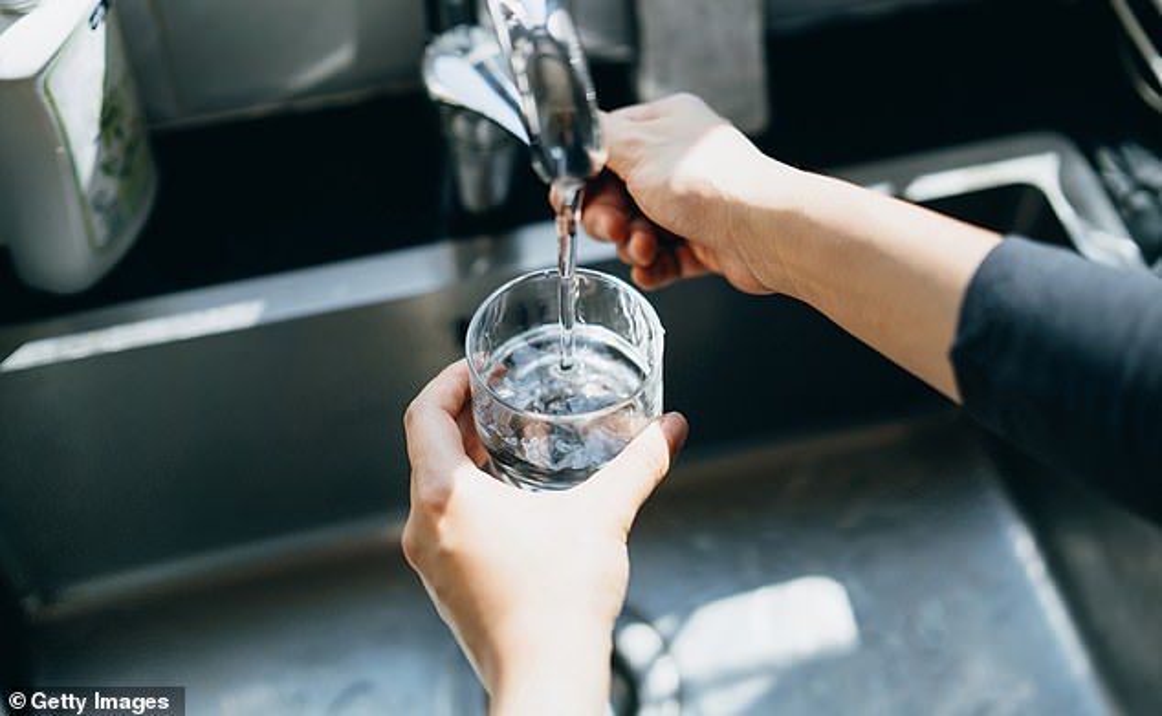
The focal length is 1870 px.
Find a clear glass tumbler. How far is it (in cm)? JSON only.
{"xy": [552, 394], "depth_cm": 71.6}
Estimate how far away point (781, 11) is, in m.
0.934
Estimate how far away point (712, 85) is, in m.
0.860
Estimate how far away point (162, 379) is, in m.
0.814
